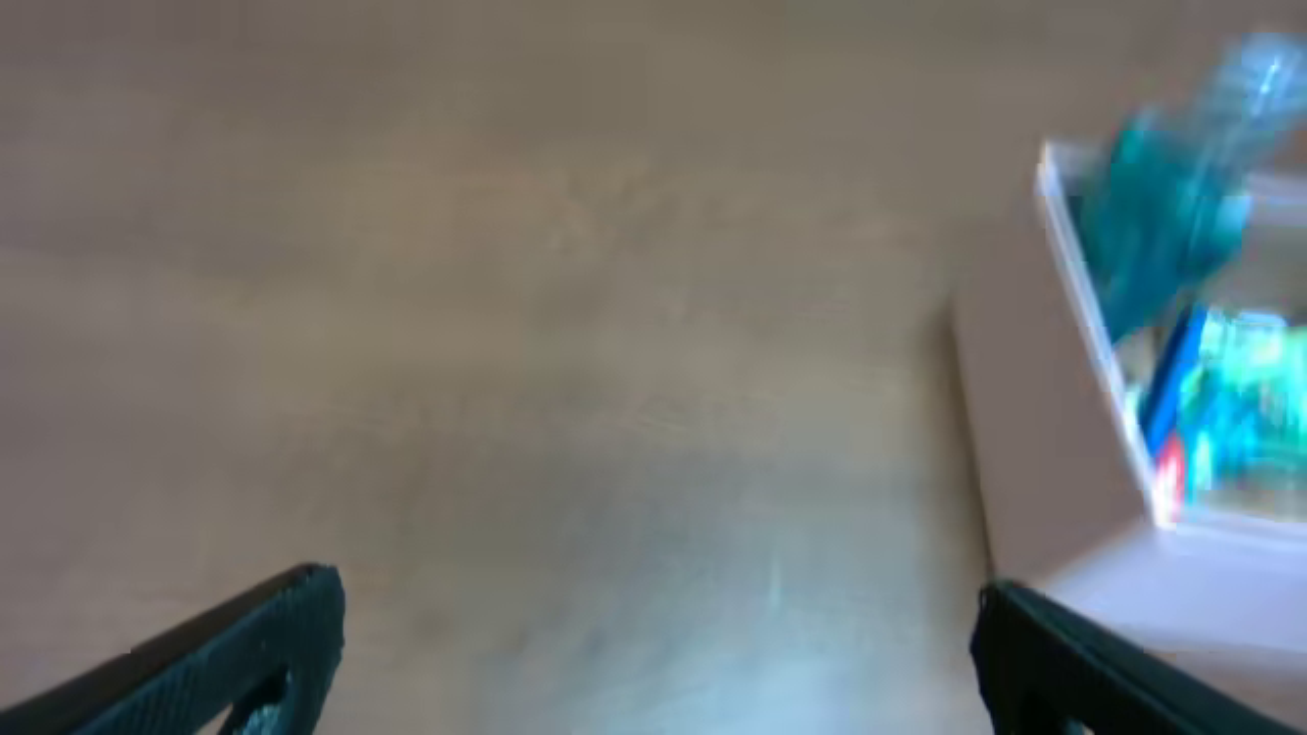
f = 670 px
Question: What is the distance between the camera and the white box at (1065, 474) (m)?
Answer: 0.250m.

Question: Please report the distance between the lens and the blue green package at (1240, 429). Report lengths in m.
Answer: 0.311m.

